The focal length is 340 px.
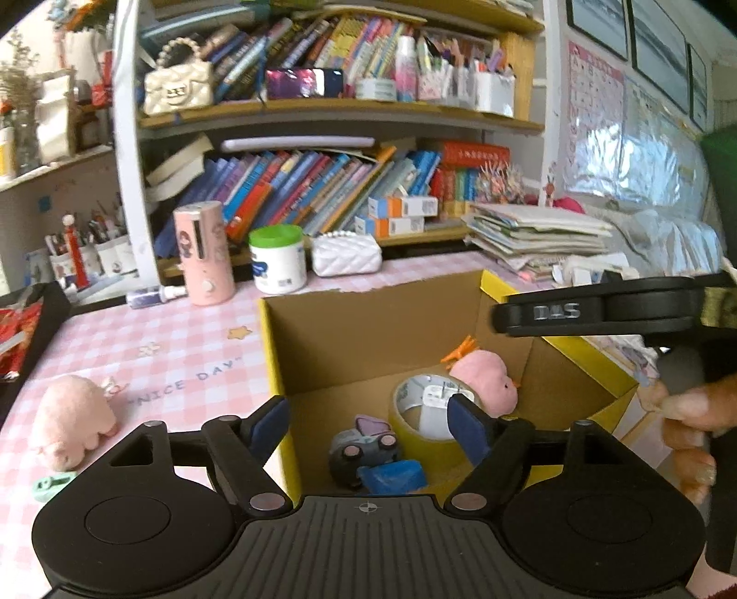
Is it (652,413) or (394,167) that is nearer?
(652,413)

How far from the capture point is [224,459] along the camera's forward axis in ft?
0.244

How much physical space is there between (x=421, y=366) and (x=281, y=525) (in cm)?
35.2

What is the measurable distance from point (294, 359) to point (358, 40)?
658 mm

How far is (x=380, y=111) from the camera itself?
606 mm

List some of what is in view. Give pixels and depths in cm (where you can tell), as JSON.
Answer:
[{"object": "small toy car", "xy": [359, 452], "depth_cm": 24.9}, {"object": "green-lidded jar", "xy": [278, 260], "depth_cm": 53.7}, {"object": "tape roll", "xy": [414, 428]}, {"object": "pink plush pig", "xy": [74, 419]}, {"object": "white quilted pouch", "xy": [346, 254], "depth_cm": 60.8}, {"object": "pink cylinder", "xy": [202, 254], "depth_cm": 48.9}]

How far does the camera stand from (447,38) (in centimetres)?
59.3

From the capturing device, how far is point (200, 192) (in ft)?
1.947

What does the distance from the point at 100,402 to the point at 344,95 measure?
676mm

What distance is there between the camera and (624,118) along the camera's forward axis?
1134 millimetres

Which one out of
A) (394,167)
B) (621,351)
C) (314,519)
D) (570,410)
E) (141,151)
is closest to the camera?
(314,519)

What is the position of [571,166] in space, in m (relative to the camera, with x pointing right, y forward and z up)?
(0.840, 1.158, 0.635)

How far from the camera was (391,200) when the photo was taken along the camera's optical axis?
0.701m

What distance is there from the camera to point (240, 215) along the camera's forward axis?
638 millimetres

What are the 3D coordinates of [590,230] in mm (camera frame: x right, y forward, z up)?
(473, 614, 189)

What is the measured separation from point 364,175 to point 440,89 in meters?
0.253

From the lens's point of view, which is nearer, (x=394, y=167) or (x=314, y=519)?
(x=314, y=519)

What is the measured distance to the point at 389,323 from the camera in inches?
13.89
